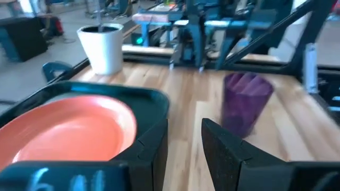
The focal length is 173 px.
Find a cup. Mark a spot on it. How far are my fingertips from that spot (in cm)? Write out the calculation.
Where the fingertips would meet: pixel (187, 127), depth ≈ 11.0 cm
Cup: pixel (245, 103), depth ≈ 29.5 cm
Forward = object depth - fingertip depth = 29.5 - 11.0 = 18.5 cm
Right of the fingertips ≈ 11.8 cm
Down from the fingertips ≈ -0.8 cm
Total distance = √(forward² + right² + down²) = √(18.5² + 11.8² + (-0.8)²) = 22.0 cm
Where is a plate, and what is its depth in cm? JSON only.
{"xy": [69, 130], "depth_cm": 35.8}
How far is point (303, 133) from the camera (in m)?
0.366
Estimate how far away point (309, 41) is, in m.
0.513
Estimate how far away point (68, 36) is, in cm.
402.9
